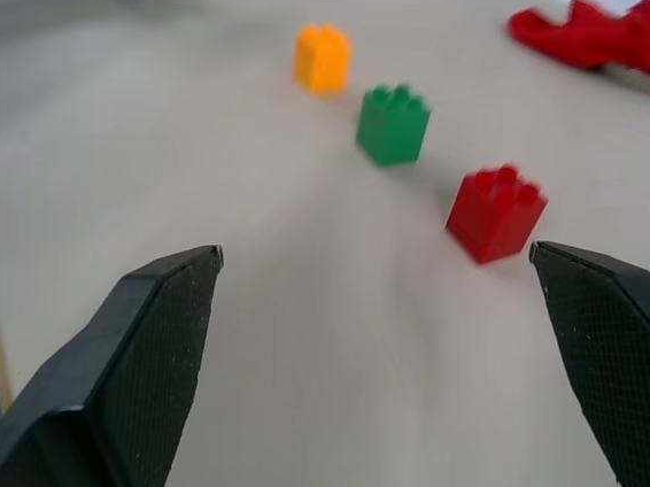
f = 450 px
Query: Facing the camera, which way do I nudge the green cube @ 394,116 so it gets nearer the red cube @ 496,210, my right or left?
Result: left
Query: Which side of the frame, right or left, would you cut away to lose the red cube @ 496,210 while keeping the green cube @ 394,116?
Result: right
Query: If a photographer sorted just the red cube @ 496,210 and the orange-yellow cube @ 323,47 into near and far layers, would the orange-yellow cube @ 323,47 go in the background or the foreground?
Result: the background
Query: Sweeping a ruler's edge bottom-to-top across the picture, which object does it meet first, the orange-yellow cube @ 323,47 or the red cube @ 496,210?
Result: the red cube
